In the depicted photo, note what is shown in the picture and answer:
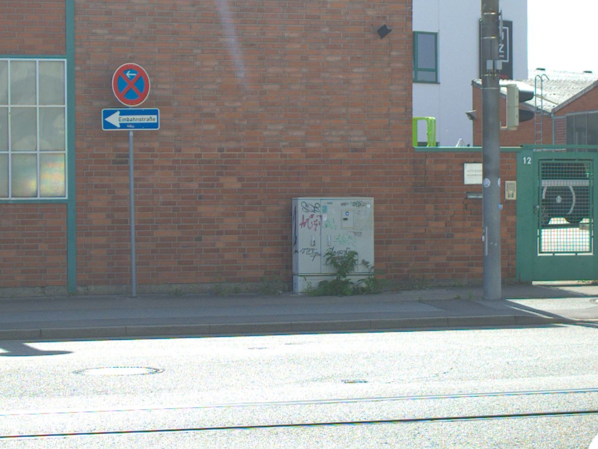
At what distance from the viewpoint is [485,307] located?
21.0m

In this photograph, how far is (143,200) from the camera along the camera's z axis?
72.7 ft

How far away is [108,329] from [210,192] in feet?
14.4

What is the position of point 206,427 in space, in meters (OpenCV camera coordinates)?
(-0.60, 1.30, 10.14)

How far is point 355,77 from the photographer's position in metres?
22.9

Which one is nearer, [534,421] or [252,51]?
[534,421]

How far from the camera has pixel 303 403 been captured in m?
11.3

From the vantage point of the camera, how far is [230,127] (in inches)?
886

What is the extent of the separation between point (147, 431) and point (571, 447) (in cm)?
263

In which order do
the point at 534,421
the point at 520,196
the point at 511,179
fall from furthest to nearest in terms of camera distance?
the point at 520,196
the point at 511,179
the point at 534,421

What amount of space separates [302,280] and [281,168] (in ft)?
5.38

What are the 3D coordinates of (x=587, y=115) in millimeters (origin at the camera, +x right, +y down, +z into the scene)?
(9068, -3402, 49794)

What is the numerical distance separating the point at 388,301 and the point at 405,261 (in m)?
1.61

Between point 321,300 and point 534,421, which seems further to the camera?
point 321,300

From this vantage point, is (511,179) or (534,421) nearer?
(534,421)

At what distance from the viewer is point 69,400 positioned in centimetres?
1190

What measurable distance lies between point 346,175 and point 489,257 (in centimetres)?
248

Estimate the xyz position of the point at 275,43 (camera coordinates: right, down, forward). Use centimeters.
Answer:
(-34, -259, 2264)

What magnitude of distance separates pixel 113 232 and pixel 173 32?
2934 millimetres

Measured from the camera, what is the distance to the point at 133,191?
22226 mm

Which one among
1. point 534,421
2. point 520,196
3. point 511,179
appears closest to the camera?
point 534,421

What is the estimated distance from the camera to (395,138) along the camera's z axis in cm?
2306

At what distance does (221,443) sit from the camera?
31.4 feet
